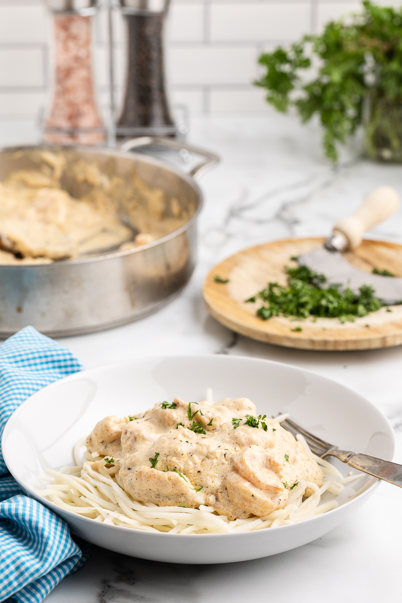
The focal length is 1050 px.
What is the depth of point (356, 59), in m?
1.215
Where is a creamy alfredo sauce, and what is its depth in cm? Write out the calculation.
Location: (205, 458)
Opposite edges: (86, 441), (321, 472)
Size in the image = √((321 − 86)² + (472 − 441)²) = 237 px
True size ≈ 13.8 cm
Distance = focal length × true size / size in the image = 1050 × 13.8 / 237 = 61.1 cm
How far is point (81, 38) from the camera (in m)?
1.185
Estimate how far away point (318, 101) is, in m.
1.270
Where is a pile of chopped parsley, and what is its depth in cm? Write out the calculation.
Location: (314, 298)
Opposite edges: (245, 300), (386, 304)
Size in the image = √((386 − 245)² + (304 − 300)²) = 141 px
True size ≈ 11.5 cm
Distance = focal length × true size / size in the image = 1050 × 11.5 / 141 = 85.6 cm
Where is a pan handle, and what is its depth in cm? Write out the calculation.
Location: (177, 145)
Opposite edges: (124, 142), (217, 163)
Size in the image = √((217 − 124)² + (163 − 142)²) = 95 px
True size ≈ 9.6 cm
Distance = focal length × true size / size in the image = 1050 × 9.6 / 95 = 106.1 cm
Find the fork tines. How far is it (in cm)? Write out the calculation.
Location: (309, 437)
Opposite edges: (282, 421), (327, 449)
Size in the image = √((327 − 282)² + (449 − 421)²) = 53 px
True size ≈ 3.4 cm
Distance = focal length × true size / size in the image = 1050 × 3.4 / 53 = 67.4 cm
